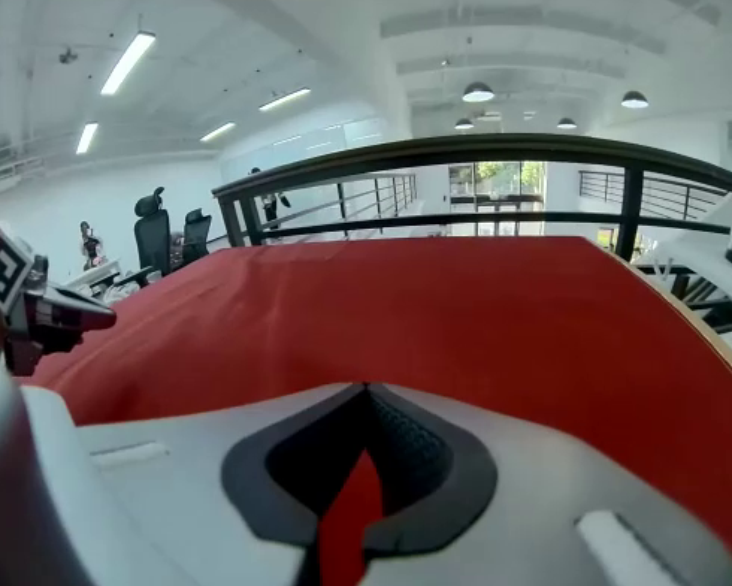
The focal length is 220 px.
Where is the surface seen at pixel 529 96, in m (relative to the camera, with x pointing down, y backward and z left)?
(-5.266, -3.998, -4.500)

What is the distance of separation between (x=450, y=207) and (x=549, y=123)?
13.676 ft

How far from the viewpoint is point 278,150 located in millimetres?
5171

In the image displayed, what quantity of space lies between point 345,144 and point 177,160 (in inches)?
186.41

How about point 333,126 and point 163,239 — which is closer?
point 163,239

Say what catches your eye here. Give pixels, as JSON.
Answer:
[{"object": "tablecloth", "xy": [484, 314]}]

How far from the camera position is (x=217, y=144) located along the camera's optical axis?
17.752ft

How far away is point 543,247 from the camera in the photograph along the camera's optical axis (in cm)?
42.1

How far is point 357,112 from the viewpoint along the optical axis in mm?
4234

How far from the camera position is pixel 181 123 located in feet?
13.344

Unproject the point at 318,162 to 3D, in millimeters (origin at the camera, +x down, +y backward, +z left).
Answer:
(-424, -656, 155)

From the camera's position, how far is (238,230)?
0.962m

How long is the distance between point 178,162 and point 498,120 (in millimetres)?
9003

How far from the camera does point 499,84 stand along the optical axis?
3810 millimetres

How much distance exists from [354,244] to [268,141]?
665.4cm

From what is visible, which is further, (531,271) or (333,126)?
(333,126)

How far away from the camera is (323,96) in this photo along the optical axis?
4.070 meters

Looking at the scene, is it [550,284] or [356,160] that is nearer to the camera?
[550,284]
